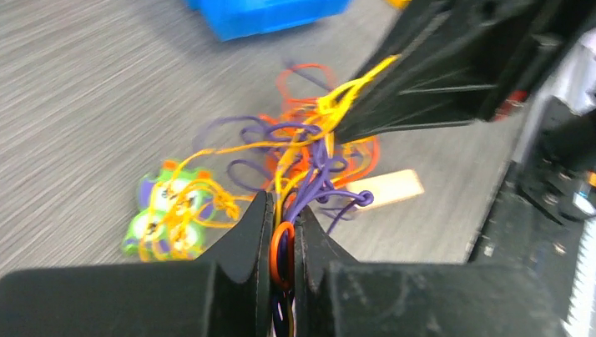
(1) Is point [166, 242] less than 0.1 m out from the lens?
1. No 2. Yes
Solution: 1
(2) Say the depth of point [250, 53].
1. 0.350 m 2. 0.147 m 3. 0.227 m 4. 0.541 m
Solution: 1
